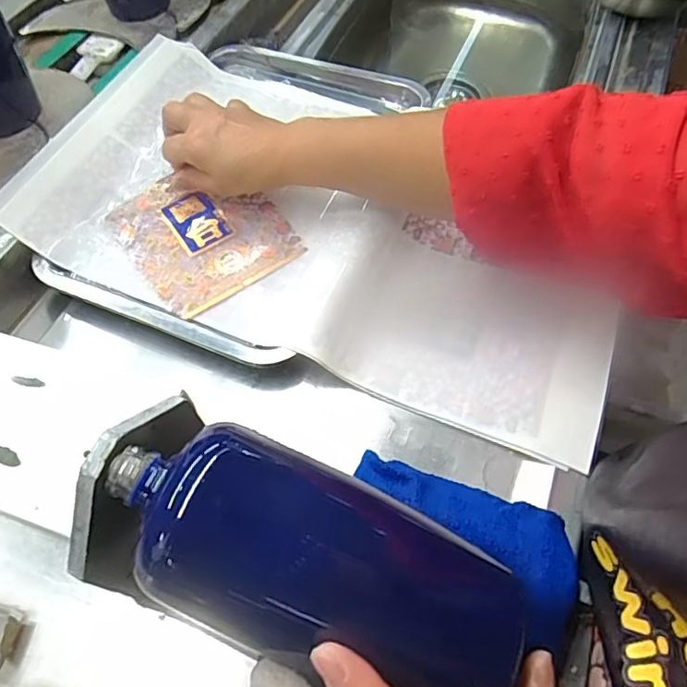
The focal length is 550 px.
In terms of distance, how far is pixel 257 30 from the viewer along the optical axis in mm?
631

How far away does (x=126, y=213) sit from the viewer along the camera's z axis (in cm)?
47.4

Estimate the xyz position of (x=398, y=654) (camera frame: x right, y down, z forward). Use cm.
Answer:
(2.2, 12.8, 24.2)

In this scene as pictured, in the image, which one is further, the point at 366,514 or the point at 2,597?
the point at 2,597

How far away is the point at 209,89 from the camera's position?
0.564m

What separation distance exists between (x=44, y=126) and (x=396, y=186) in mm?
379

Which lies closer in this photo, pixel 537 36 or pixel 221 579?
pixel 221 579

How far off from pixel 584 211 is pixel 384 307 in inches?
6.36

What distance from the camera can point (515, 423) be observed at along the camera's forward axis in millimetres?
388

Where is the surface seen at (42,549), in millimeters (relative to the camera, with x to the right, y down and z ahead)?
(-195, 132, 359)

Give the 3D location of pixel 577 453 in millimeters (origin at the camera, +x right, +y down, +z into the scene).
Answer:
(152, 70, 375)

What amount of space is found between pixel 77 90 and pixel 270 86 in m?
0.202

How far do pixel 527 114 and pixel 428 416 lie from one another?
20.8 cm

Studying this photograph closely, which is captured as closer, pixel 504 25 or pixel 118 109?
pixel 118 109

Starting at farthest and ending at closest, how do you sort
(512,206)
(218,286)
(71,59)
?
(71,59)
(218,286)
(512,206)

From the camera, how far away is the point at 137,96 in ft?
1.712

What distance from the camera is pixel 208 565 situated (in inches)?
9.45

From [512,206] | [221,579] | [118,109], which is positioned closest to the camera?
[221,579]

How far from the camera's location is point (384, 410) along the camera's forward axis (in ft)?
1.318

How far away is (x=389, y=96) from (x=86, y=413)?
0.410 m

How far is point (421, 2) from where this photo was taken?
852 mm

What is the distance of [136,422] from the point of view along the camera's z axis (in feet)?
0.902

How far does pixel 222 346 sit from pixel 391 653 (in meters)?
0.231
